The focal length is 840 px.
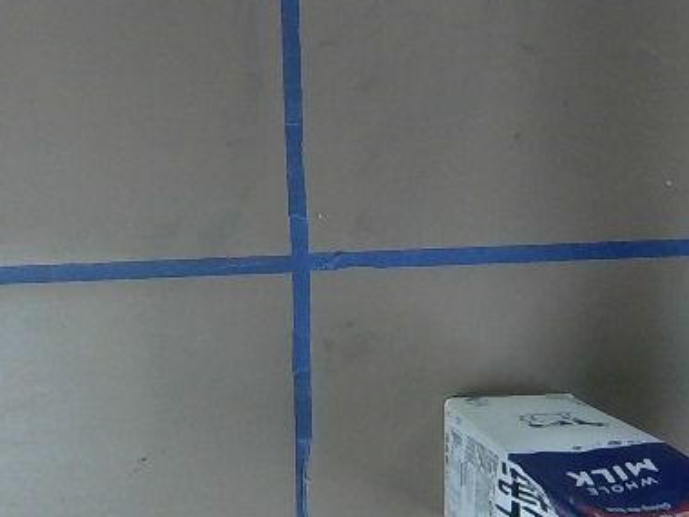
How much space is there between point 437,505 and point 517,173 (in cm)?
19.6

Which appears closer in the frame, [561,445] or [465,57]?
[561,445]

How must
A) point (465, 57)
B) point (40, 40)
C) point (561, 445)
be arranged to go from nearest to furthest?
point (561, 445) → point (40, 40) → point (465, 57)

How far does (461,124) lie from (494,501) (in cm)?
20.6

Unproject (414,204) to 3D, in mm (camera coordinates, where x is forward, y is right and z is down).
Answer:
(481, 39, -30)

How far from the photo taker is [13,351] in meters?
0.456

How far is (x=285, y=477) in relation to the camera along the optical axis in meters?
0.482

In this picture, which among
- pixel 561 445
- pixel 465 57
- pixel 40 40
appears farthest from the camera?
pixel 465 57

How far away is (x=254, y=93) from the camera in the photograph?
0.465 metres

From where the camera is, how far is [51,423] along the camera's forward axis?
1.514 ft

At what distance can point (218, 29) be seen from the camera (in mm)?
460

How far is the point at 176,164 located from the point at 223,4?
0.089 metres

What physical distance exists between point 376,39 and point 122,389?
240 mm

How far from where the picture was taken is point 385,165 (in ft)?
1.566

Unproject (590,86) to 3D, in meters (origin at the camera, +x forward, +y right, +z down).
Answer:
(0.490, 0.135, -0.095)

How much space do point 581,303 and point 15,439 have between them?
0.332 meters

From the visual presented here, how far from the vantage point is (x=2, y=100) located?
0.447 meters

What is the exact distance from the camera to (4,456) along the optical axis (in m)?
0.459

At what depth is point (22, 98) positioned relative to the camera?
44.8 cm

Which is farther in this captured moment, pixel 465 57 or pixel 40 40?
pixel 465 57

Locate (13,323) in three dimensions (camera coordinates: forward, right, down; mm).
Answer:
(455, -184, 36)

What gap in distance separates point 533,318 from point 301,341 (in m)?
0.134

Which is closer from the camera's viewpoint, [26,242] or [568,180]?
[26,242]
